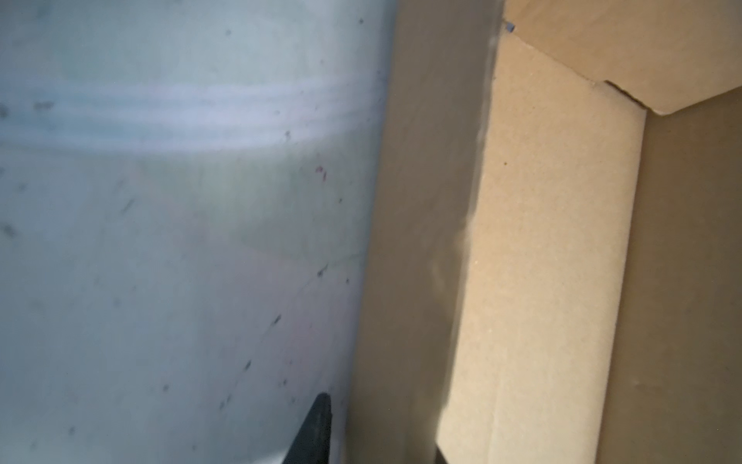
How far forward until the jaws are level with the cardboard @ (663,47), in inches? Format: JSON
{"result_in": 2.8}
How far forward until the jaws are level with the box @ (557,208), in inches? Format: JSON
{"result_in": 2.6}
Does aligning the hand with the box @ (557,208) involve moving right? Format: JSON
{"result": true}
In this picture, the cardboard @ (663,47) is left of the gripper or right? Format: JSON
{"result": "right"}
